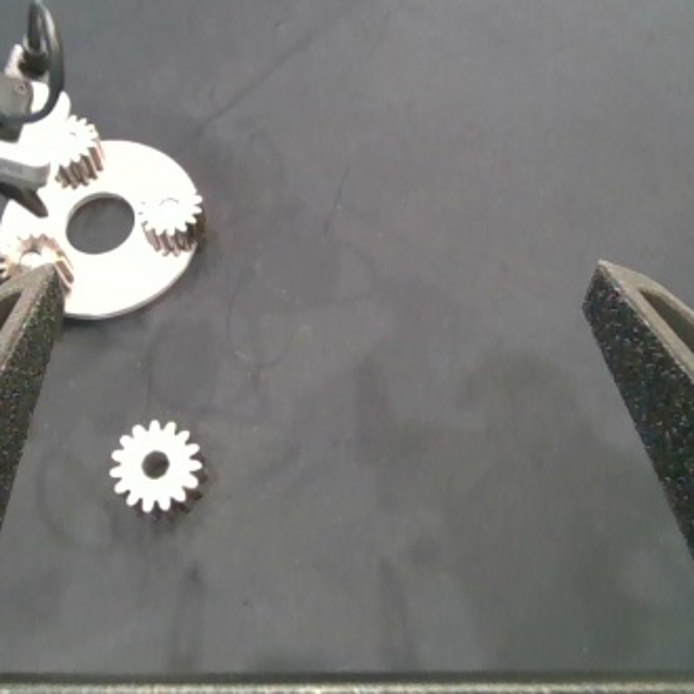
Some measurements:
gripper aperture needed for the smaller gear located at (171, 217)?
Just about 39mm.
